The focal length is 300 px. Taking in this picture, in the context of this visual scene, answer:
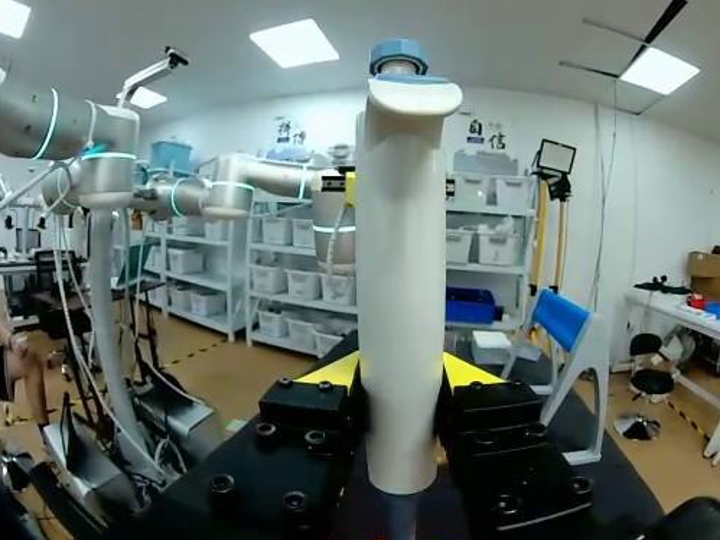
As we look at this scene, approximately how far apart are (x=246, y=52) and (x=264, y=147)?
115.6cm

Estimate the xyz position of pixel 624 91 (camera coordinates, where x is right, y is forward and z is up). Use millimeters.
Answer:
(2353, 1608, 1601)

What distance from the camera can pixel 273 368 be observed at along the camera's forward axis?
7.594ft

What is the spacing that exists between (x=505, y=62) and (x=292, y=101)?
7.385ft

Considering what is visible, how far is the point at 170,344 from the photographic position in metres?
2.44

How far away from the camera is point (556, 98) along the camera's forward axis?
84.45 inches

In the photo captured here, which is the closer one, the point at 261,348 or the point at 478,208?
the point at 478,208

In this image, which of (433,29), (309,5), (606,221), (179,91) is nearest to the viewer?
(309,5)

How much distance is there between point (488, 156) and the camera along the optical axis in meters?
2.42

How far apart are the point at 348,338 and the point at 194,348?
2117mm

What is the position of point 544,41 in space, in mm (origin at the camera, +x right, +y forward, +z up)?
(1271, 1416, 1639)

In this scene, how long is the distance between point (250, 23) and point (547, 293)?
2531mm

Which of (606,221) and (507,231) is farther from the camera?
(606,221)

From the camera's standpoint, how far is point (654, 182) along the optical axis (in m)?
1.88

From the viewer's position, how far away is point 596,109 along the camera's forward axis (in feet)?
6.60

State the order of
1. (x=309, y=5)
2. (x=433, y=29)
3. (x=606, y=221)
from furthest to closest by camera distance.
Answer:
(x=606, y=221) > (x=433, y=29) > (x=309, y=5)

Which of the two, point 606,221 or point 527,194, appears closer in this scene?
point 527,194

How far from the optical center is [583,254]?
7.299ft

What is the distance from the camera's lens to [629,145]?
193.9 cm

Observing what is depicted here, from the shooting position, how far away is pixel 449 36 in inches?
66.57

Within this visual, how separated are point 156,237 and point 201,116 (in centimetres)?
171.6

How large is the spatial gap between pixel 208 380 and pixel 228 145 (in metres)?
2.67

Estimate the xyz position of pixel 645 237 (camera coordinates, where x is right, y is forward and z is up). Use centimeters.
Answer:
(276.4, 198.5, 25.3)
